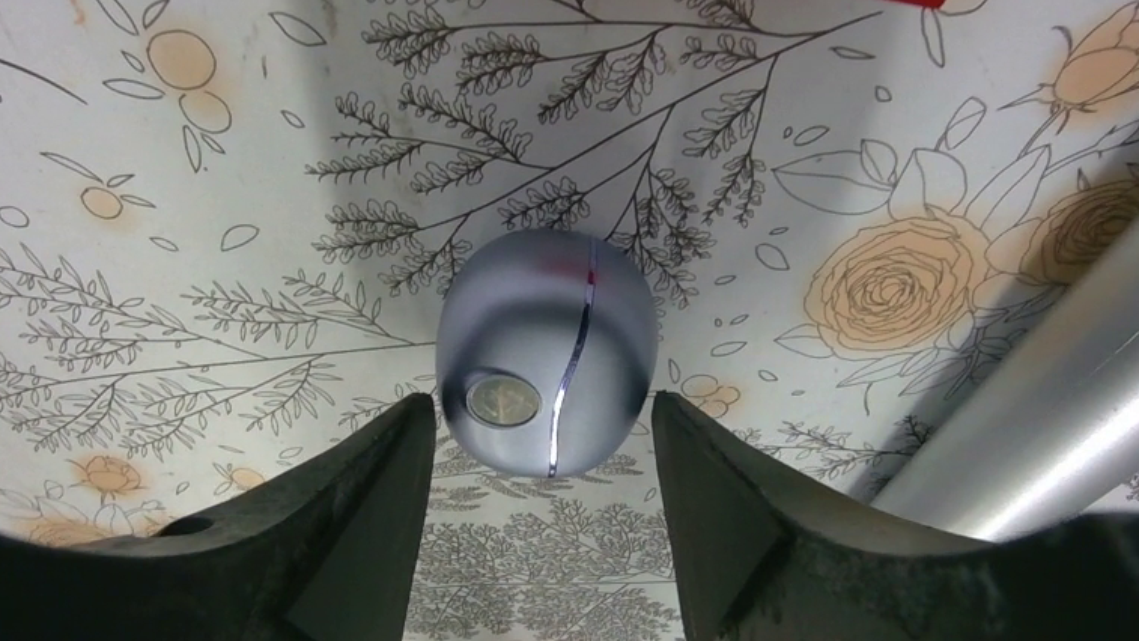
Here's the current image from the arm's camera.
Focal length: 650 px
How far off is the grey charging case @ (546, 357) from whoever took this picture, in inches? Around 5.1 inches.
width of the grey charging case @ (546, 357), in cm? I'd estimate 4.7 centimeters.
